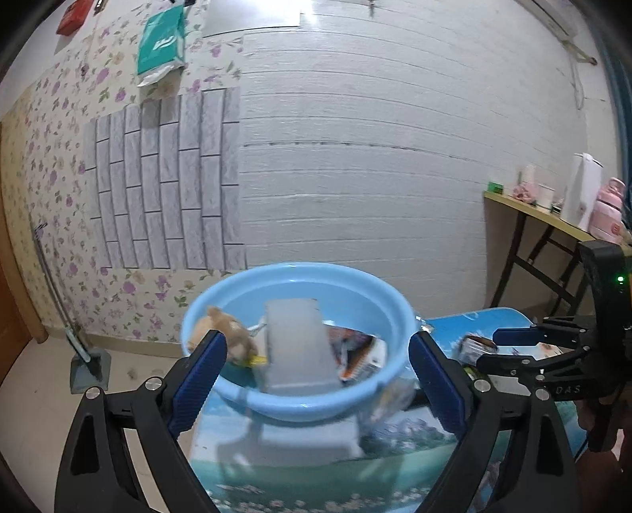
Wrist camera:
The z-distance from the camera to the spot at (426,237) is 82 cm.
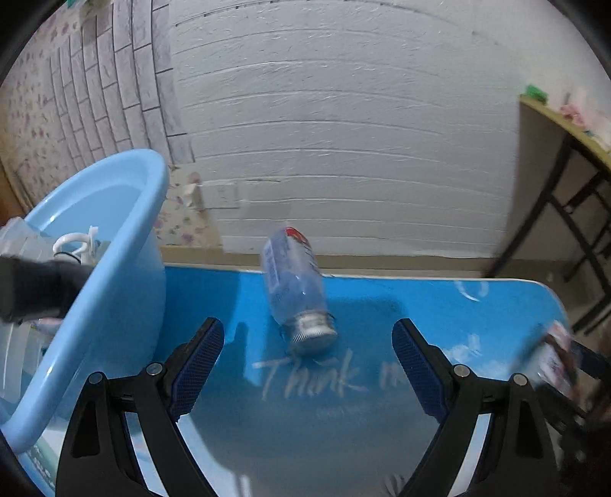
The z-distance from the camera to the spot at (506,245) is 71 cm.
